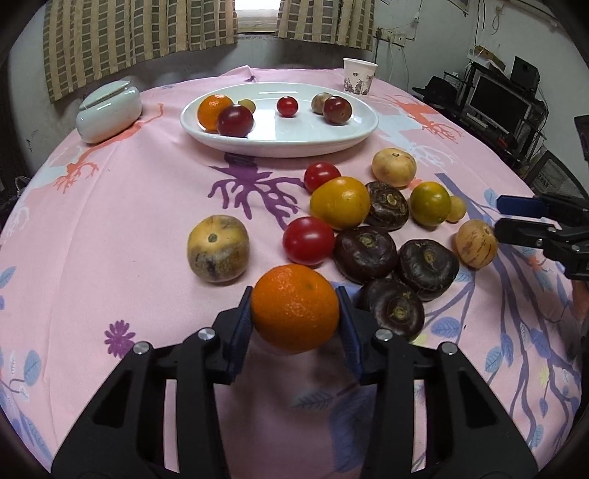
The pink cloth at (122, 206) and the surface at (439, 341): which is further from the camera? the pink cloth at (122, 206)
How far apart, point to point, are the pink cloth at (122, 206) and the orange at (295, 308)? Report lengths in inches. ~7.2 in
Is the plate at (280, 142) in front of the orange at (295, 308), as seen from the camera? Return a boolean. false
Please report the distance between the lens and the surface at (101, 269). Report lengths in inches. ~4.8 in
Identify whichever of the surface at (201, 320) and the surface at (428, 351) lies farther from the camera. the surface at (201, 320)
Would you say the surface at (233, 99) lies more than 20 in from where the camera is? Return a boolean. false
What distance separates the surface at (197, 177) from the camera? Report lengths in inches. ~7.5 in
